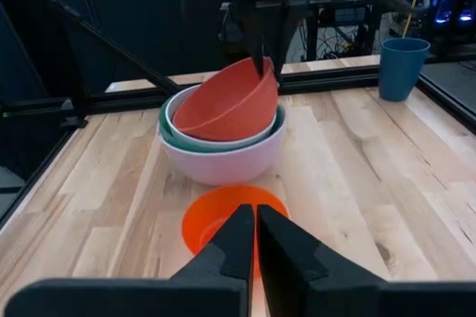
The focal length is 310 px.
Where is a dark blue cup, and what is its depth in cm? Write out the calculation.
Pixel: (404, 69)
Opposite edges: (399, 101), (406, 37)
Size in pixels = sqrt((406 - 399)**2 + (101 - 37)**2) = 64 px
True size ~ 12.0 cm
Depth = focal length * true size / size in pixels = 310 * 12.0 / 64 = 58.1 cm
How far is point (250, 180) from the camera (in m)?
0.456
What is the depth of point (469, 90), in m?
2.605
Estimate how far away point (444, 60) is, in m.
3.157
